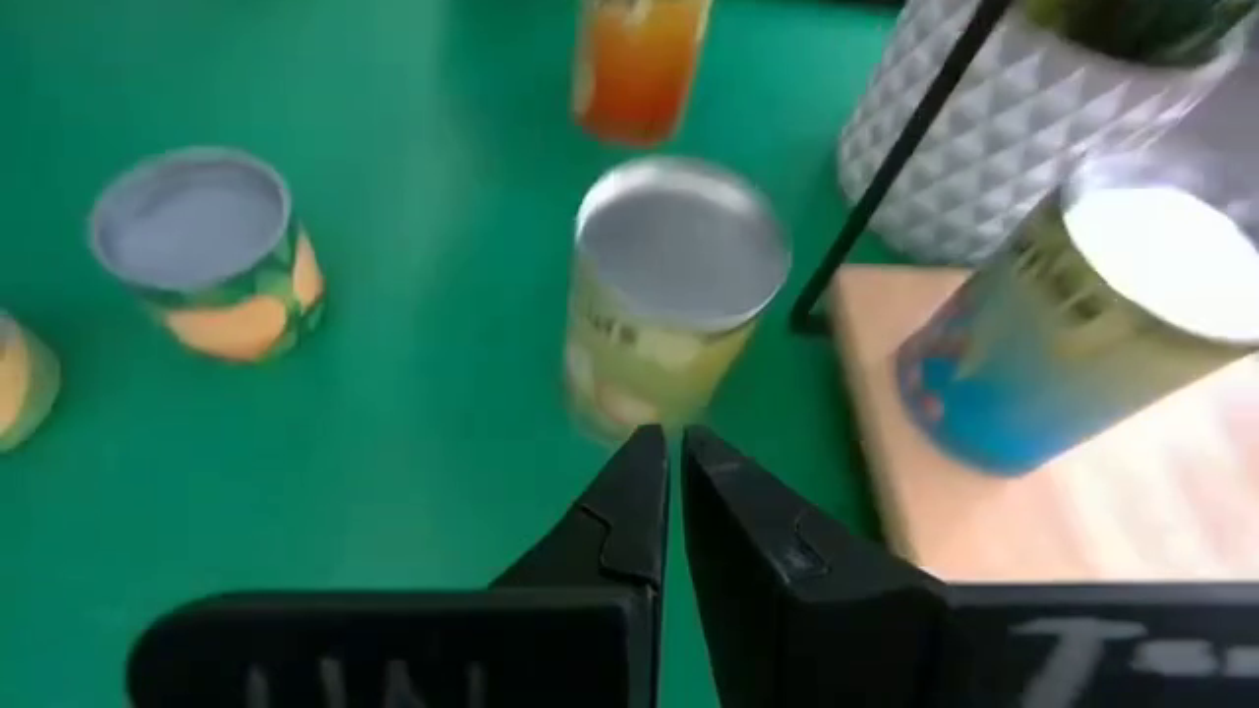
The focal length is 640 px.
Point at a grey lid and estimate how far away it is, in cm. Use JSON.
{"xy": [683, 248], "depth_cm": 20.4}
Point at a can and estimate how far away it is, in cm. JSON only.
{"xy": [199, 235], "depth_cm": 23.0}
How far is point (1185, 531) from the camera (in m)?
0.230
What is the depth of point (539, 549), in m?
0.065
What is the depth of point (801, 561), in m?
0.063
